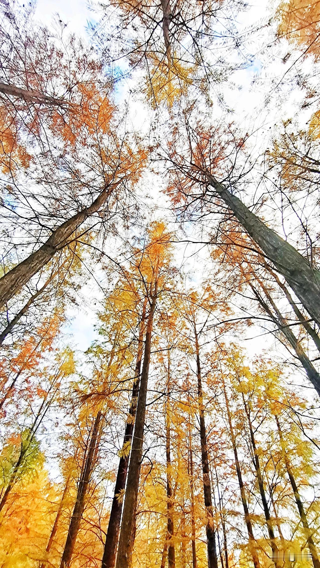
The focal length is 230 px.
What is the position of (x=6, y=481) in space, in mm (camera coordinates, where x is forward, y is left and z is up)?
(6074, 4053, -5233)

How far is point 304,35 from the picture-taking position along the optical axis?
3.15 m

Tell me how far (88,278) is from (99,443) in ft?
11.9

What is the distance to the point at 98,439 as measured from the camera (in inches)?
204

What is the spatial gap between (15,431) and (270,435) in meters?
7.24

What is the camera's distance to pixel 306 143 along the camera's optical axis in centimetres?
339

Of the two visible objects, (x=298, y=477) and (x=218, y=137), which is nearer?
(x=218, y=137)

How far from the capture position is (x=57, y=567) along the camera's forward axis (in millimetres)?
4891

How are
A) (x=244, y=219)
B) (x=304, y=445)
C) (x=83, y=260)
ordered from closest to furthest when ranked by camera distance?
(x=244, y=219), (x=83, y=260), (x=304, y=445)

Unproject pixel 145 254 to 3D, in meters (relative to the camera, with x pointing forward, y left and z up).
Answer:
(4.46, 0.28, 0.58)

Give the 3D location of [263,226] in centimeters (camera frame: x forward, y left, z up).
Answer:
(251, -113, 63)

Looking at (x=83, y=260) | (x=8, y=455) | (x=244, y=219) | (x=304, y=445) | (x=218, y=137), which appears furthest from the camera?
(x=8, y=455)

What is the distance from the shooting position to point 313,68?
313 centimetres

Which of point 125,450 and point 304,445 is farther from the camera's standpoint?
point 304,445

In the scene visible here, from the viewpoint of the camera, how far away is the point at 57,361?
834 cm

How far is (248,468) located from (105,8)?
28.1 feet

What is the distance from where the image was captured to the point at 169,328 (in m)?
4.40

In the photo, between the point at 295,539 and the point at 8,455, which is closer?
the point at 295,539

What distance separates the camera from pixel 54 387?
791cm

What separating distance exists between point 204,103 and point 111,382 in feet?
15.0

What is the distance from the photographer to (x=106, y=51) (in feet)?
10.5

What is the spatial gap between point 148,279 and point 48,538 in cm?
728

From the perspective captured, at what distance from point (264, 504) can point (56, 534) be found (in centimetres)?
622
